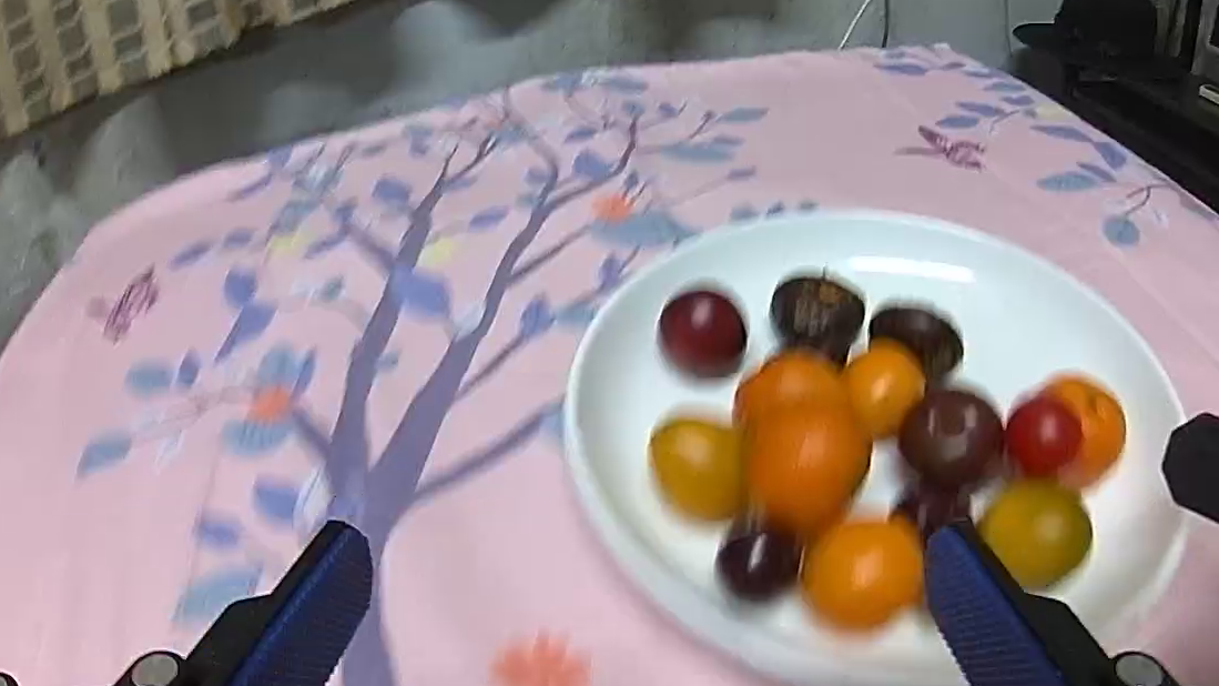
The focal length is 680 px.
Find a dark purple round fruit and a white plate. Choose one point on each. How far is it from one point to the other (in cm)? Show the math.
Dark purple round fruit: pixel (701, 333), depth ≈ 27.8 cm
White plate: pixel (1028, 323), depth ≈ 30.1 cm
Gap across the image ≈ 16.7 cm
Depth gap = 30.1 - 27.8 = 2.3 cm
Distance = √(gap across the image² + depth gap²) = √(16.7² + 2.3²) = 16.9 cm
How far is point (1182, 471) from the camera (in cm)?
9.9
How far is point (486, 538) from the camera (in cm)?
24.4
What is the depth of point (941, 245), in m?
0.332
